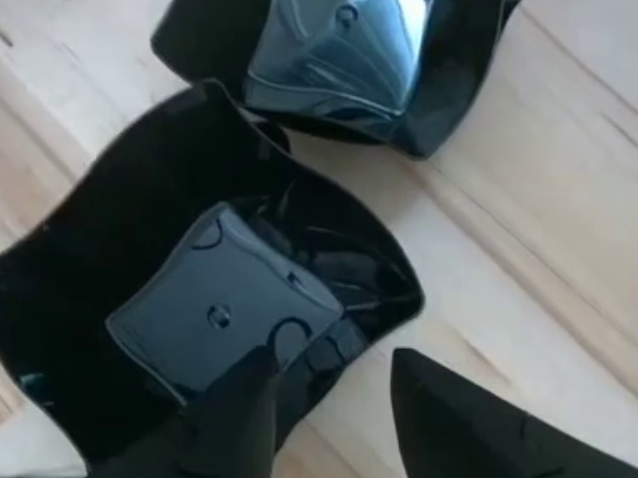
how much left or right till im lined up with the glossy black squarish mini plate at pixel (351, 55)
10 mm right
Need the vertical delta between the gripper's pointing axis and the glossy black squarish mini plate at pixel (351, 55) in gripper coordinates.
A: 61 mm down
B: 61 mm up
B: 61 mm up
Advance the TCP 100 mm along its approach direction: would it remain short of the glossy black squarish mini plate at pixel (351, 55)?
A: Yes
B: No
B: No
